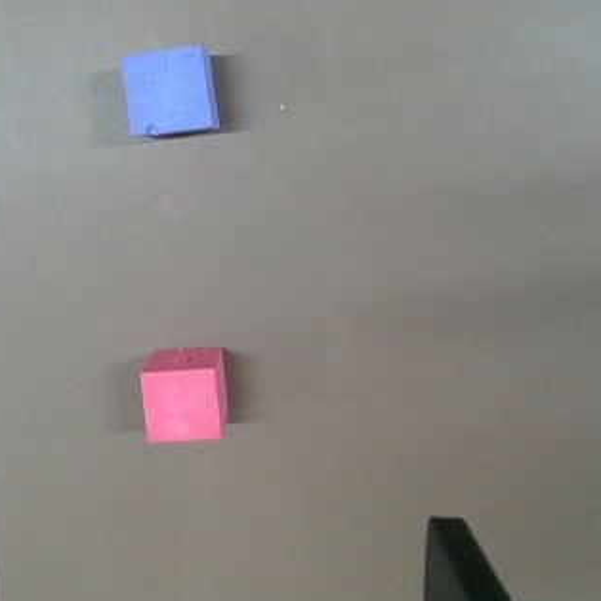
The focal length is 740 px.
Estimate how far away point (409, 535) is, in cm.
66.0
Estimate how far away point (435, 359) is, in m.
0.629
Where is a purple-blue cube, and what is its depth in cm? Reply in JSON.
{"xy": [170, 90], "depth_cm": 54.2}
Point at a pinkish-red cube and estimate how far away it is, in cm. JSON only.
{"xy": [184, 376], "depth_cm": 58.2}
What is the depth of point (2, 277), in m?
0.633
